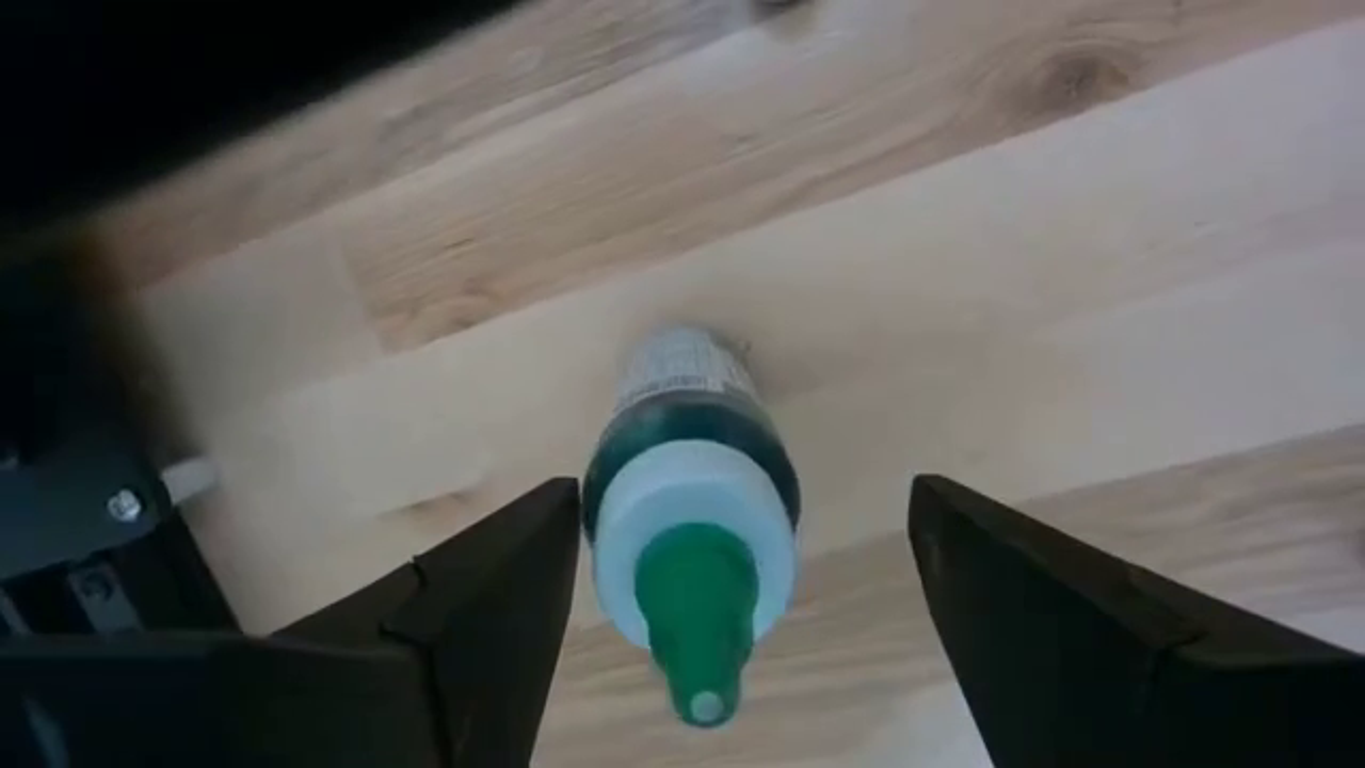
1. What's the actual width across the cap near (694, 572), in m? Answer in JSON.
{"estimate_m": 0.013}
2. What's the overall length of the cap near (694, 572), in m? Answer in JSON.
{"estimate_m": 0.027}
